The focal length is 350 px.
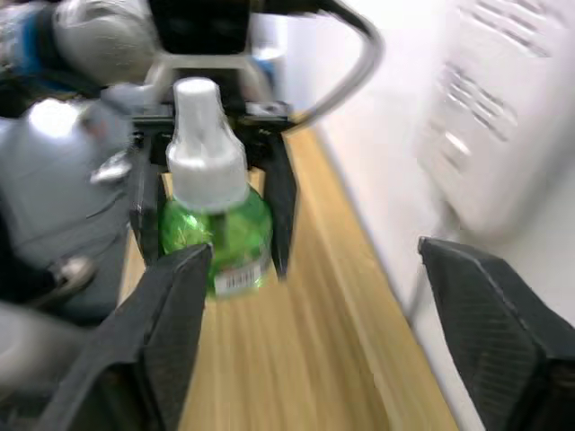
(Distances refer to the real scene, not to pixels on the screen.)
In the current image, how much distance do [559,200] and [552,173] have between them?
20 mm

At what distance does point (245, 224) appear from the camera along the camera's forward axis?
0.470ft

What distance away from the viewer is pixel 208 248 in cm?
10.1

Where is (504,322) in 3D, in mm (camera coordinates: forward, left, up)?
(67, -41, -20)

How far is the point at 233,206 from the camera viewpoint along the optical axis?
13.9 cm

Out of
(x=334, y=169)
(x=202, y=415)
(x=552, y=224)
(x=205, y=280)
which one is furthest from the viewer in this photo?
(x=334, y=169)

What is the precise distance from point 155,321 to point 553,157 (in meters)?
0.180

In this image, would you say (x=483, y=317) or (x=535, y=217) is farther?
(x=535, y=217)

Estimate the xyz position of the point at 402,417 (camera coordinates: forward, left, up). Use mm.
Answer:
(280, -91, -160)

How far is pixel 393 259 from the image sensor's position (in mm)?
385

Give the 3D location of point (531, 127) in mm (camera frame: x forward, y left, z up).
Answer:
(162, -113, 41)

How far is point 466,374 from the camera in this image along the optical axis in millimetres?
80

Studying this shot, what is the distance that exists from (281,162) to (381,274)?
24.9 cm

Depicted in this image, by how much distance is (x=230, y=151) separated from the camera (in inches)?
5.02

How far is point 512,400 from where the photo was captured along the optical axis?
0.065 m

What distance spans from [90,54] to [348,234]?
0.310 m

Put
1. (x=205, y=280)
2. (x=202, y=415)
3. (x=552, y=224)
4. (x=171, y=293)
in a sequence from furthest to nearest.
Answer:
(x=202, y=415)
(x=552, y=224)
(x=205, y=280)
(x=171, y=293)

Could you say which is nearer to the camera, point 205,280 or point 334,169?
point 205,280

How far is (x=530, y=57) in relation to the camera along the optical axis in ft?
0.513

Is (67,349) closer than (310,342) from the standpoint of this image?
No

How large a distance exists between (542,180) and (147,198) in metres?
0.185

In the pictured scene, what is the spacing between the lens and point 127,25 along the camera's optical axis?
25.0 centimetres

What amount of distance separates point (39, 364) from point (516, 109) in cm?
49.5
